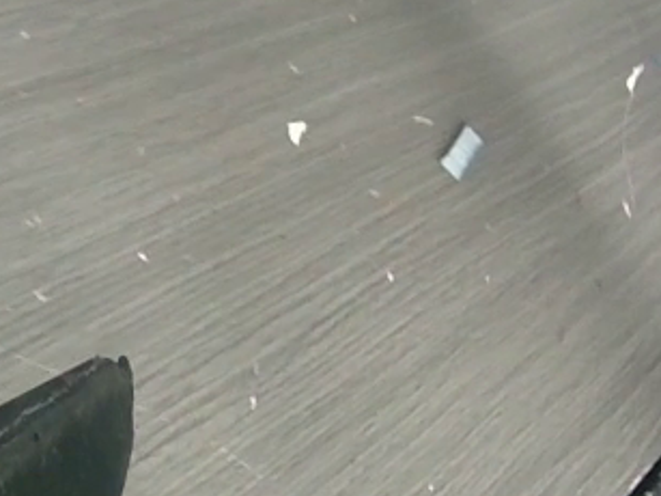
<question>What depth does the camera see pixel (440, 37) at? (Unit: m) Digits only.</question>
<answer>0.404</answer>
<question>What depth does the camera see pixel (5, 337) at? (Unit: m) Digits only.</question>
<answer>0.258</answer>
<question>What depth does the camera see pixel (1, 391) at? (Unit: m) Digits only.</question>
<answer>0.253</answer>
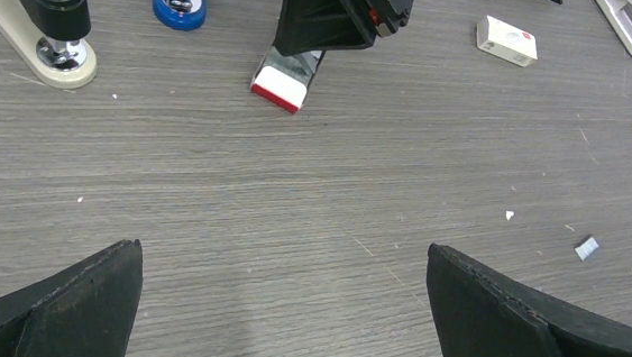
<question>What depth does the camera see pixel (531, 253) at? (Unit: m) Digits only.</question>
<answer>0.386</answer>
<question>What depth does the camera see pixel (440, 185) at? (Unit: m) Digits only.</question>
<answer>0.377</answer>
<question>What depth does the camera see pixel (42, 95) at? (Unit: m) Digits only.</question>
<answer>0.279</answer>
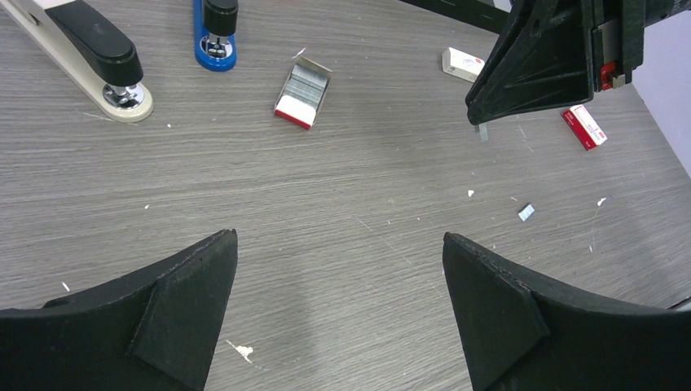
<question>What depth does the camera see pixel (312, 376) at? (Unit: m) Digits only.</question>
<answer>0.257</answer>
<question>What depth does the camera see pixel (671, 26) at? (Unit: m) Digits only.</question>
<answer>0.625</answer>
<question>What depth does the camera see pixel (222, 210) at? (Unit: m) Digits only.</question>
<answer>0.278</answer>
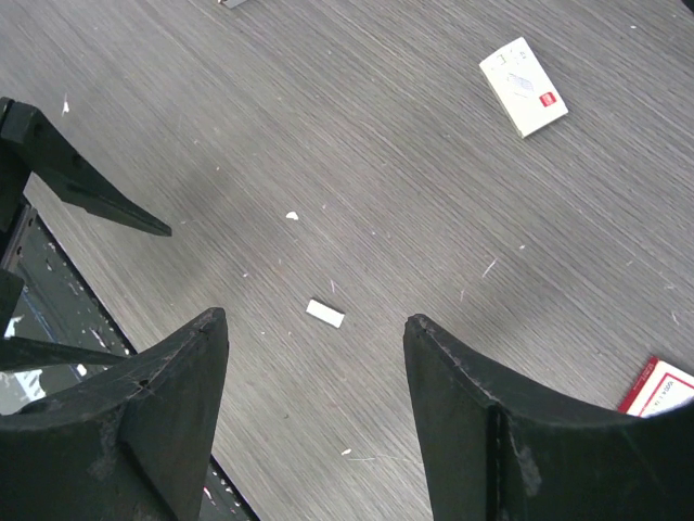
<question>What depth does the camera see pixel (591, 327) at? (Unit: m) Digits only.</question>
<answer>0.302</answer>
<question>What depth does the camera see pixel (81, 119) at? (Unit: m) Digits only.</question>
<answer>0.447</answer>
<question>What depth does the camera see pixel (50, 280) at? (Unit: m) Digits only.</question>
<answer>0.449</answer>
